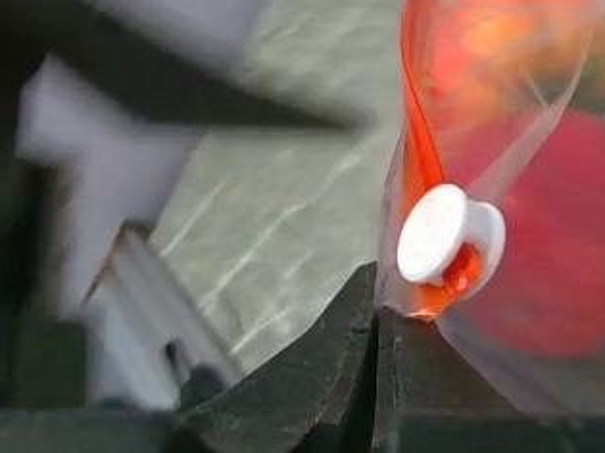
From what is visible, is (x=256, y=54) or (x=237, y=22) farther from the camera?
(x=237, y=22)

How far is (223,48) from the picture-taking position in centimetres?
71.0

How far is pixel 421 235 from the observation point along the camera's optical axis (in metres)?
0.12

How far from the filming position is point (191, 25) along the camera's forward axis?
0.68 metres

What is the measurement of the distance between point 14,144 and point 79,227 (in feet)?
1.82

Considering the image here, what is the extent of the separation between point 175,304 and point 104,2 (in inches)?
19.59

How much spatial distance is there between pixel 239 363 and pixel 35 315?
1.262 ft

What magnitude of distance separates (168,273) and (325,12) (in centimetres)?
26.3

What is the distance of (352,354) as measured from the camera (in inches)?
3.88

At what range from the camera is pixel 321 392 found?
8.6 centimetres

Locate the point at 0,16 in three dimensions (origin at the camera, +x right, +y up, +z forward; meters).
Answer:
(-0.064, 0.045, 0.170)

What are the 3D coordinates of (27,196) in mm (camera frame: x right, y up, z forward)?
(-75, 9, 220)

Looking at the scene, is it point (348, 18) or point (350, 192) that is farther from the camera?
point (348, 18)

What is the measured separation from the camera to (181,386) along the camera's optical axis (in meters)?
0.62

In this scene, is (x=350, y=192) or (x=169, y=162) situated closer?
(x=350, y=192)

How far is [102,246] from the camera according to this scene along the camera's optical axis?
0.75 meters

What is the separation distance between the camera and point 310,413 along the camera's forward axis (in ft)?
0.26

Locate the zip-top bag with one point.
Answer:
(521, 129)
